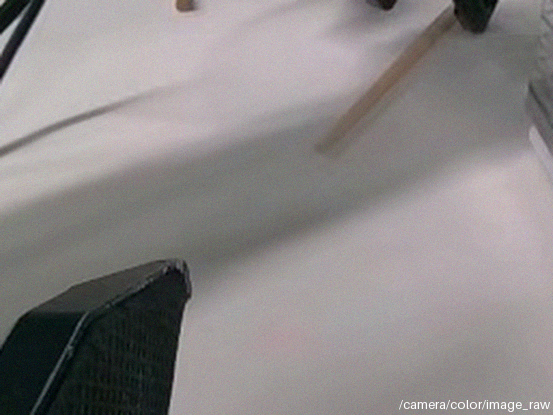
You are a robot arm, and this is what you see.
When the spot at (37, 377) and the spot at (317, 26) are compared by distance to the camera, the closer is the spot at (37, 377).
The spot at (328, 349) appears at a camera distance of 0.28 meters.
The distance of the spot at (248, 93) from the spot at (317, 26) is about 0.07 meters.
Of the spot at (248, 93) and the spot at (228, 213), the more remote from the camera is the spot at (248, 93).
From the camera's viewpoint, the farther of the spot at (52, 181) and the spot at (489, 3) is the spot at (489, 3).
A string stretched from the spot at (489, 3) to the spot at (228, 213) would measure 0.19 meters.
